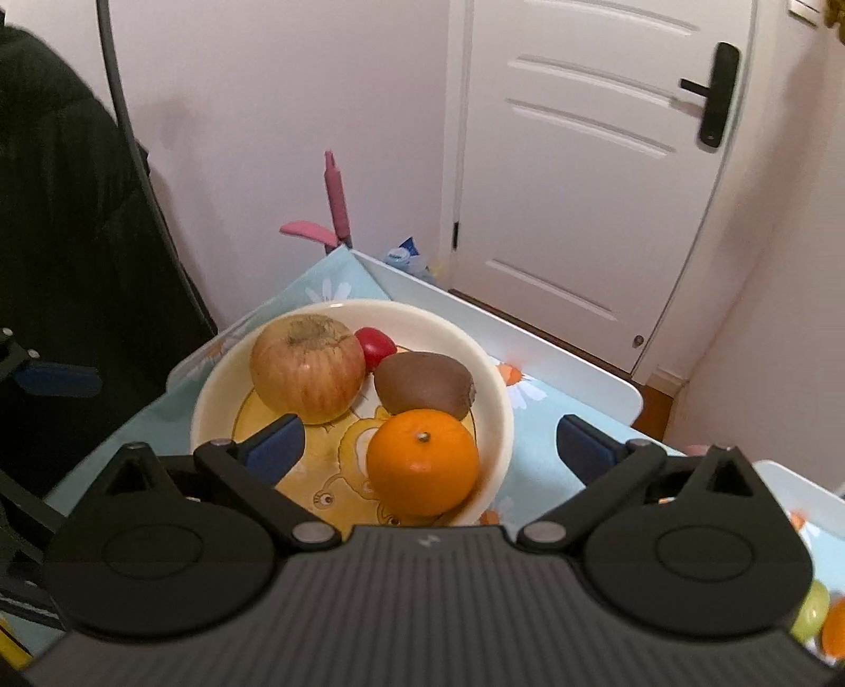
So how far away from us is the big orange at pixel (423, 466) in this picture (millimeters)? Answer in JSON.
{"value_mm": 187}
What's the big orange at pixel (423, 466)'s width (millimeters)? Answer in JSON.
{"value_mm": 59}
